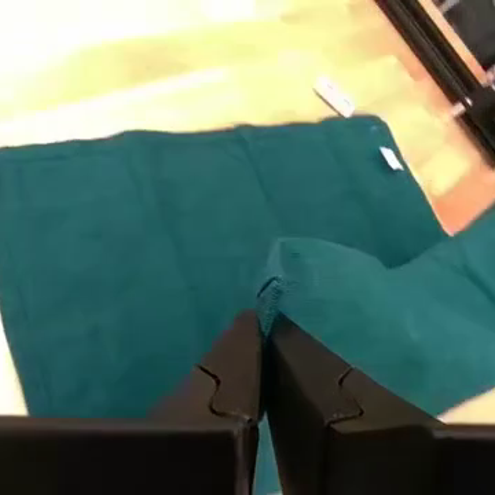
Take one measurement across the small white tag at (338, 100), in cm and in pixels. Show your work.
Real size: about 5.4 cm
Edges: (317, 79), (351, 113)
Size in pixels = sqrt((351 - 317)^2 + (113 - 79)^2) = 48 px
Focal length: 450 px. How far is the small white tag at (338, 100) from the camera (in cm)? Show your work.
Distance from the camera = focal length * real size / size in pixels = 450 * 5.4 / 48 = 50.6 cm
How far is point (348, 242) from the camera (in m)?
0.42
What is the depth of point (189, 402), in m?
0.06
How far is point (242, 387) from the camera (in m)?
0.07
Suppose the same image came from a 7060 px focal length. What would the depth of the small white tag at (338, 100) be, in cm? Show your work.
Distance from the camera = focal length * real size / size in pixels = 7060 * 5.4 / 48 = 794.2 cm
